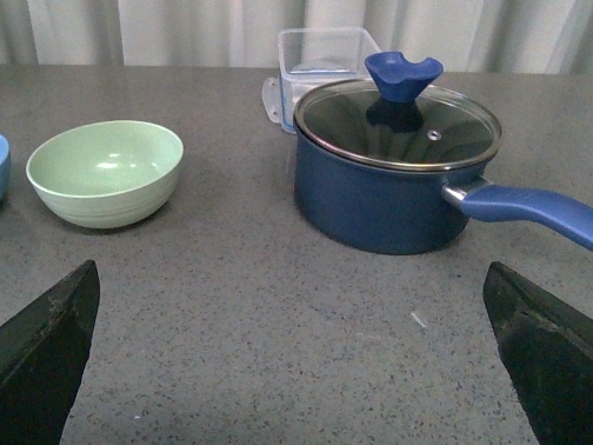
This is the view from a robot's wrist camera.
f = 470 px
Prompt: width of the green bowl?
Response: 12.5 centimeters

